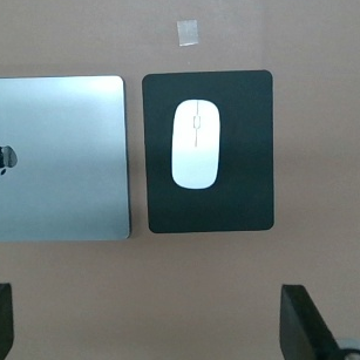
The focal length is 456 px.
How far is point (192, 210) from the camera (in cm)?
59.0
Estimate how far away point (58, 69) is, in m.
0.571
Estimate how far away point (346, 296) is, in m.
0.602
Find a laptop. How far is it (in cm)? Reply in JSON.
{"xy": [8, 160], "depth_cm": 57.6}
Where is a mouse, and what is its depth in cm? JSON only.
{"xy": [196, 146], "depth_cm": 58.0}
